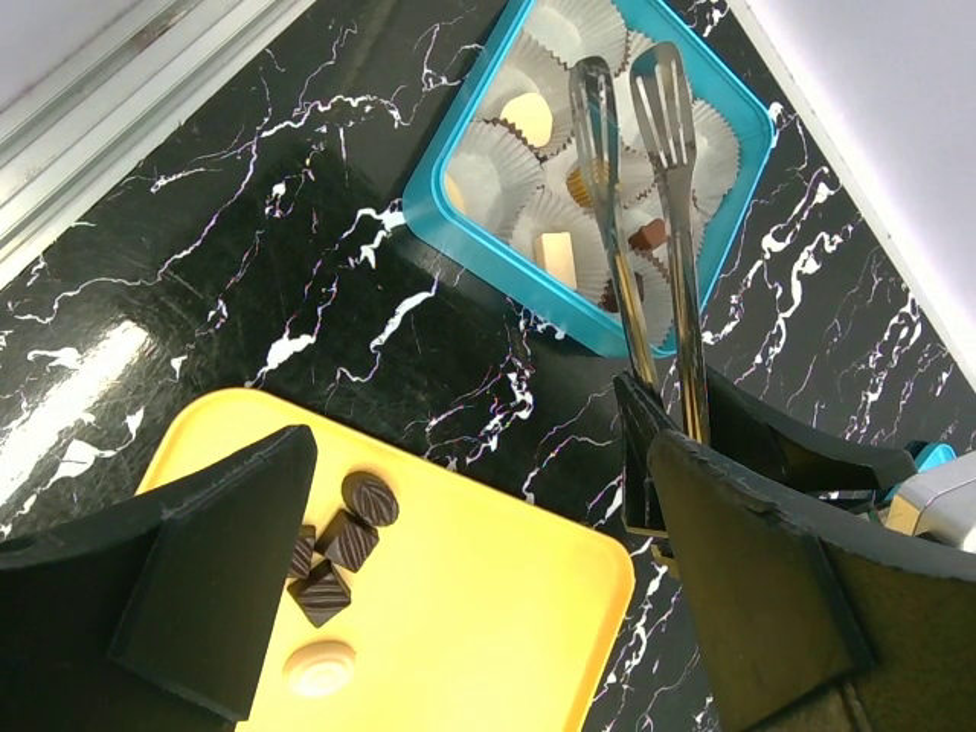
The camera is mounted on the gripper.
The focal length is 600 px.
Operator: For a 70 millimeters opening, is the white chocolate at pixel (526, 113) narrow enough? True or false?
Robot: True.
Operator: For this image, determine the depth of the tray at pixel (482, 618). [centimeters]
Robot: 37 centimeters or so.
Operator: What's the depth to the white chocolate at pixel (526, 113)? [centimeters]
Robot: The camera is 34 centimeters from the white chocolate at pixel (526, 113).
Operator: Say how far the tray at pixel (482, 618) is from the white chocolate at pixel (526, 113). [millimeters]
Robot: approx 306 millimeters
